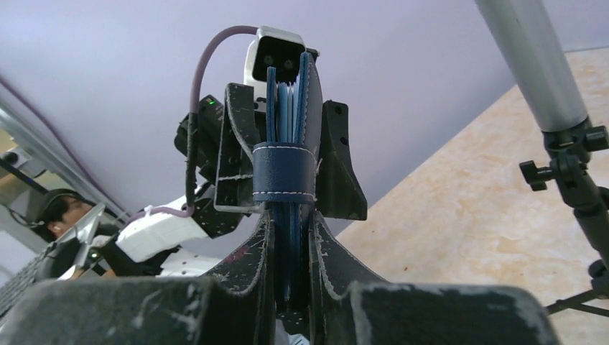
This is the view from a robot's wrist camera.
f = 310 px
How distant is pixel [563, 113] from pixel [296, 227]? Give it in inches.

Close to 9.5 in.

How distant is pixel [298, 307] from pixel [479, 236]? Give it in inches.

Close to 18.0 in.

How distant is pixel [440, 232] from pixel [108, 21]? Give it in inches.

Close to 29.0 in.

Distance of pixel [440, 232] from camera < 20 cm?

no

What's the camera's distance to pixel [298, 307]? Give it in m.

The depth is 0.107 m.

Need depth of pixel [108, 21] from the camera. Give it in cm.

It's about 59.9 cm away.

